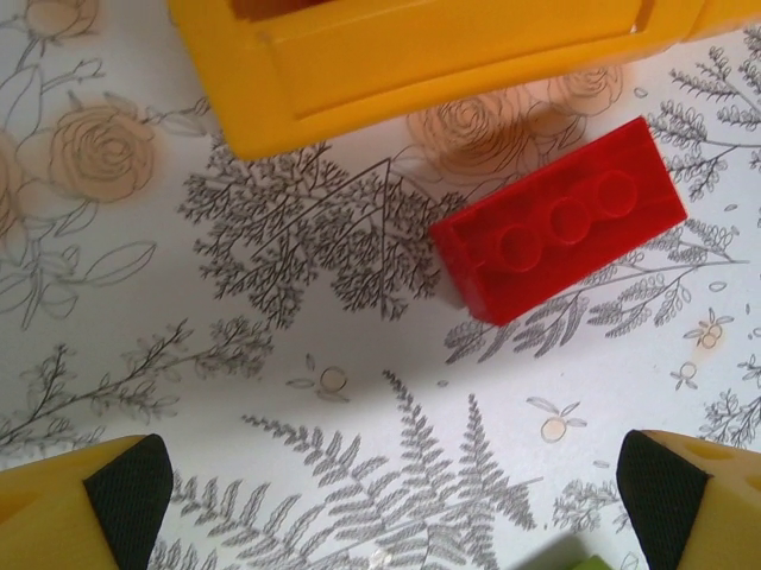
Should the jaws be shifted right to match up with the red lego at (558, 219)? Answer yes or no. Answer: yes
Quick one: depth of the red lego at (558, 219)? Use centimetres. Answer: about 12.5 cm
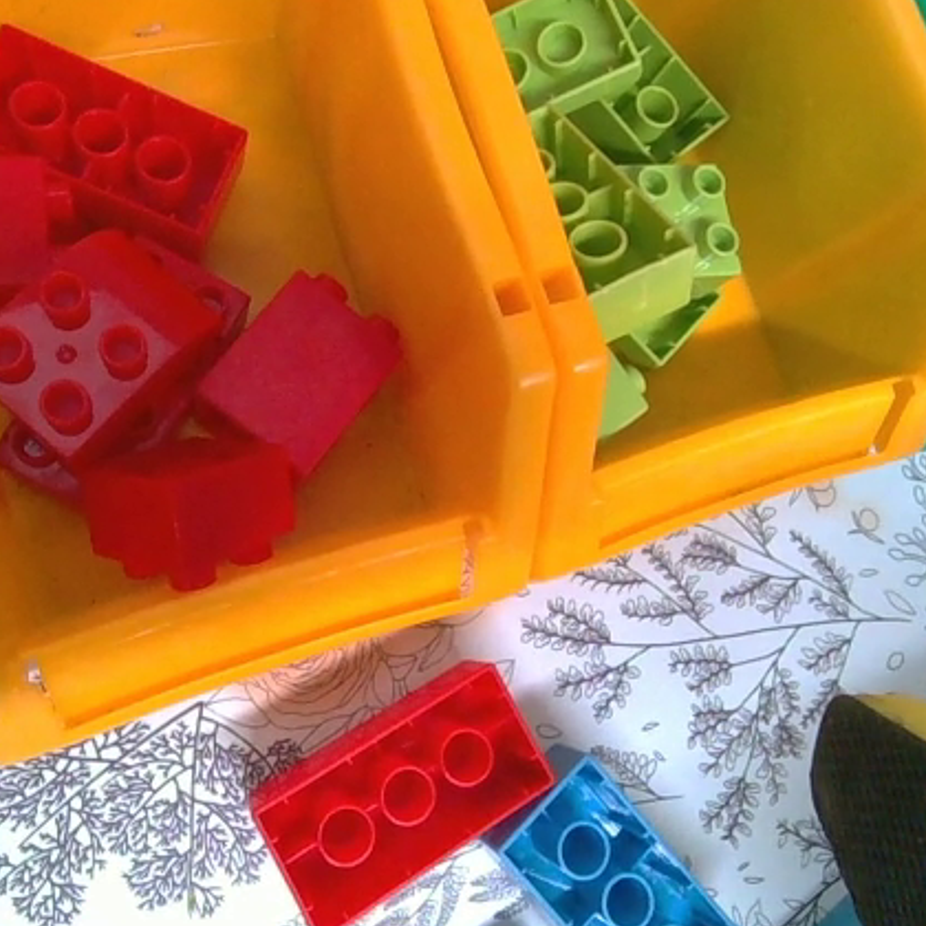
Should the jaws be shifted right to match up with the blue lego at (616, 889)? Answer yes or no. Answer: yes
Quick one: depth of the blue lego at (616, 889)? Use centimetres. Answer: about 20.1 cm
